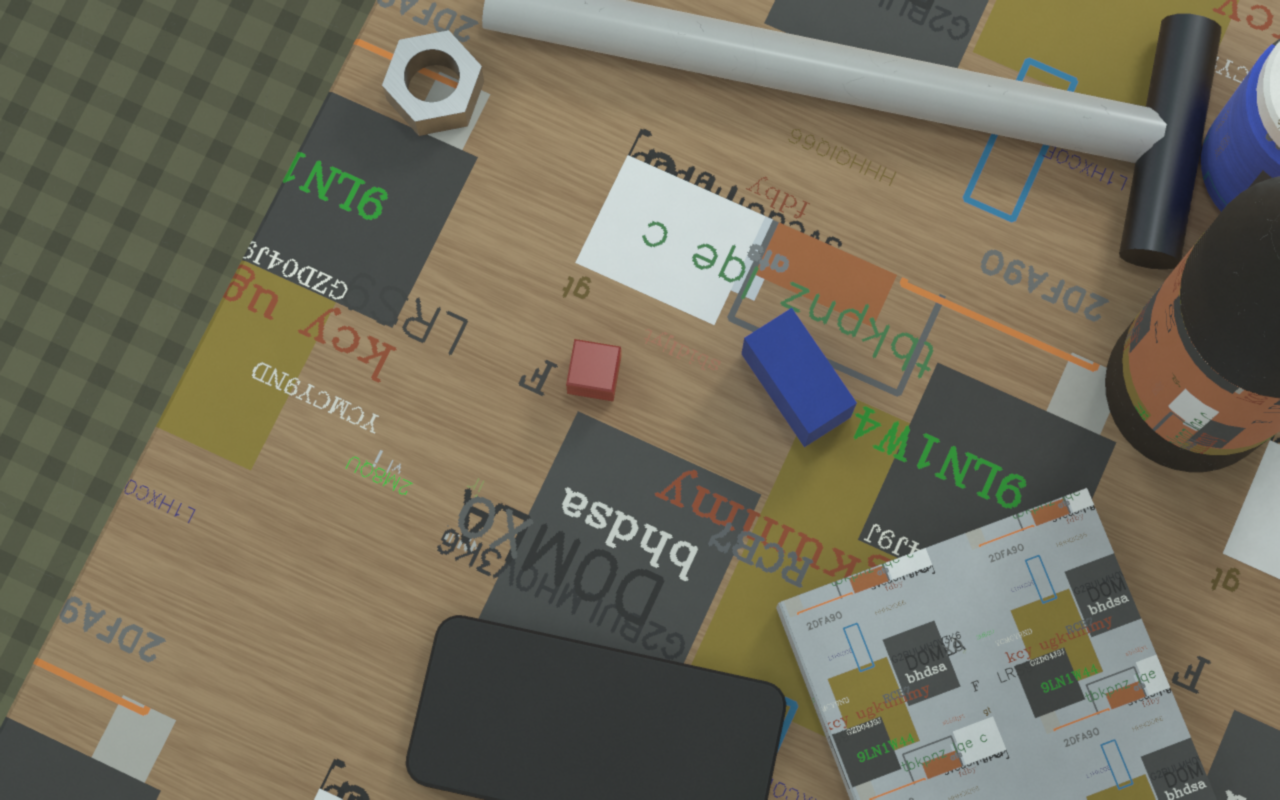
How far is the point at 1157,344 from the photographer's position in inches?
37.66

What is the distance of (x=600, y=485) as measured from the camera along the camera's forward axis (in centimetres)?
105.2

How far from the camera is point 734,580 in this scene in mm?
1043

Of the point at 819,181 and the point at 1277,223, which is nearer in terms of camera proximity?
the point at 1277,223

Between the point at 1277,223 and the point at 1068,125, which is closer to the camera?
the point at 1277,223

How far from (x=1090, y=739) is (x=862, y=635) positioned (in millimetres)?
103

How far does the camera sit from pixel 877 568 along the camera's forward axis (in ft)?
3.37

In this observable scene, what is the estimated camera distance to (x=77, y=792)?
1.02 meters

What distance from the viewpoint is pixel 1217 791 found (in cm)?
102.4

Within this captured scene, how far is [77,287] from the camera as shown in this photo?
1.97 metres

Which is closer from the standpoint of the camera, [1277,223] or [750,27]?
[1277,223]

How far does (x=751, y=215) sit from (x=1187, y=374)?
227 millimetres

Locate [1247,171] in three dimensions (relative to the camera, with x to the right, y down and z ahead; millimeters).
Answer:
(255, -96, 1020)

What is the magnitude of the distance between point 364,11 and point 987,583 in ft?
3.71

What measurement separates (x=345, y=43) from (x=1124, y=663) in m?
1.16

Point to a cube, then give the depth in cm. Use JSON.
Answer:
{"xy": [593, 370], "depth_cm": 104.1}

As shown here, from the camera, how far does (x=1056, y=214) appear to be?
107.8cm

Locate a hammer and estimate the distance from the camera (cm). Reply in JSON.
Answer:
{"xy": [932, 93], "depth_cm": 106.4}

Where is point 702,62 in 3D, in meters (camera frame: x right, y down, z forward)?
(0.028, -0.149, 1.072)
